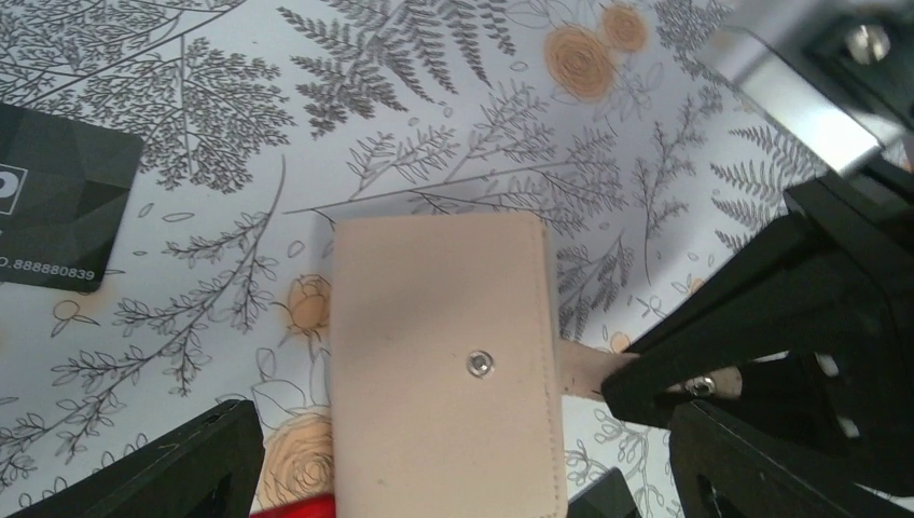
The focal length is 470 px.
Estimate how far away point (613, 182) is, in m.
0.225
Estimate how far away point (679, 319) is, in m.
0.147
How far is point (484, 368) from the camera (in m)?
0.153
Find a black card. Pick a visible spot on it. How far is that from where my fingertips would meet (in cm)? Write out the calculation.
Where the fingertips would meet: pixel (468, 426), depth: about 9.5 cm
Black card: pixel (68, 161), depth: about 14.7 cm
Ahead = object depth - fingertip depth = 14.7 - 9.5 = 5.2 cm
Right of the fingertips: about -12.6 cm
Down from the fingertips: about -6.5 cm
Distance = sqrt(ahead^2 + right^2 + down^2) = sqrt(5.2^2 + (-12.6)^2 + (-6.5)^2) = 15.1 cm
